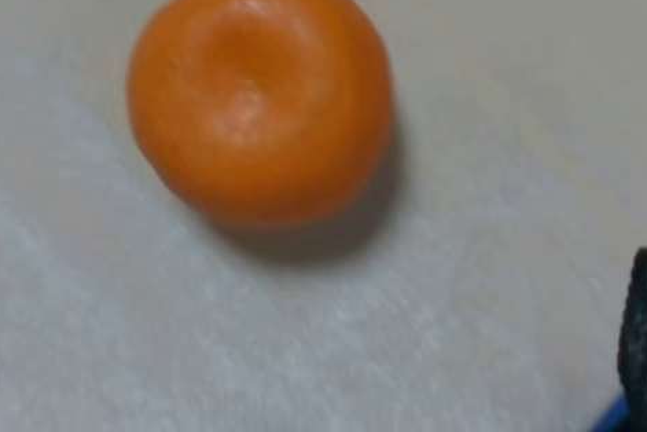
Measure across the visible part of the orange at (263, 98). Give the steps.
Physical span ~ 6.9 cm
Edge pixels: (162, 179), (365, 17)
Span in pixels = sqrt((365 - 162)**2 + (179 - 17)**2) = 260 px
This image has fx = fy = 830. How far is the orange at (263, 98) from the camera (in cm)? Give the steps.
Depth = focal length * physical span / span in pixels = 830 * 6.9 / 260 = 22.0 cm
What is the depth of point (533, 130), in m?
0.272
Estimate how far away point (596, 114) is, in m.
0.273
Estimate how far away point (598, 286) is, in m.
0.271
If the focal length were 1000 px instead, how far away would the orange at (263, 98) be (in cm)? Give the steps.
Depth = focal length * physical span / span in pixels = 1000 * 6.9 / 260 = 26.5 cm
